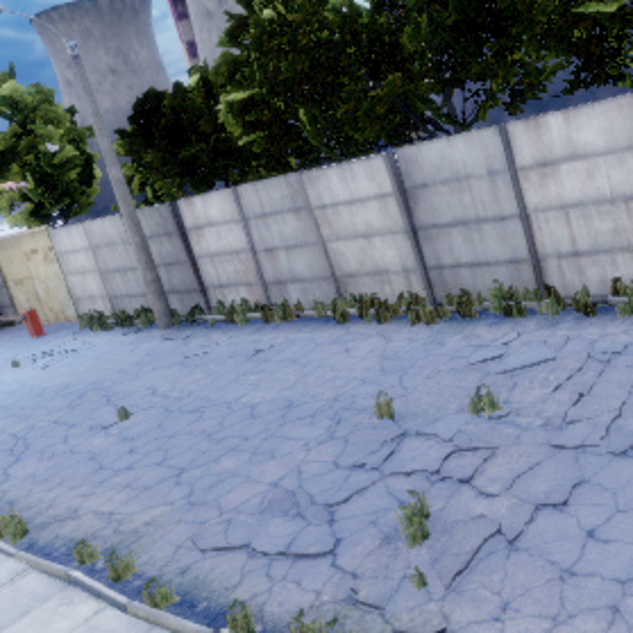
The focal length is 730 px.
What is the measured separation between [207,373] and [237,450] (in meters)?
5.30

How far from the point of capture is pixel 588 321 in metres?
12.6

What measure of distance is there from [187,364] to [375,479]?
996cm

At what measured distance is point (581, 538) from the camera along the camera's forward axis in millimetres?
6979

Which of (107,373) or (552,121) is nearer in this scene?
(552,121)

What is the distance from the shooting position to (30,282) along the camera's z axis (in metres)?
32.8

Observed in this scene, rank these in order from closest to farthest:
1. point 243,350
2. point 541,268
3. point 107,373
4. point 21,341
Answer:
point 541,268 → point 243,350 → point 107,373 → point 21,341

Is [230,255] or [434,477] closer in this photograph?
[434,477]

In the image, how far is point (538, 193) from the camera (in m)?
13.6

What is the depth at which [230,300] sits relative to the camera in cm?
2274

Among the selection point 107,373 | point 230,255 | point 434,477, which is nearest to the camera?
point 434,477

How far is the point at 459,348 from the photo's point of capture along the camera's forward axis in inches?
528

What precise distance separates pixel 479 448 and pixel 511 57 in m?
9.87

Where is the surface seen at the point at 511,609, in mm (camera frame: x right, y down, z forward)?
(1744, 2523, 6463)

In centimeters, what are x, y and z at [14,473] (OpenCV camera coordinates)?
(-525, 269, 1479)

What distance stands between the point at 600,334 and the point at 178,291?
15.8 meters

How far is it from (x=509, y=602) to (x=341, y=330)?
11.0 metres

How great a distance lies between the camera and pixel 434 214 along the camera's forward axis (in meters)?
15.7

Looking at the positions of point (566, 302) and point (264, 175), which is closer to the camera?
point (566, 302)

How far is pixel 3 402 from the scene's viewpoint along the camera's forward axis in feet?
68.3

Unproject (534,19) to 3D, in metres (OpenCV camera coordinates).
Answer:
(4.38, -6.02, 13.55)

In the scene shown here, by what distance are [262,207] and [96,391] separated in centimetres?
605

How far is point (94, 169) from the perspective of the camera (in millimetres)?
38905
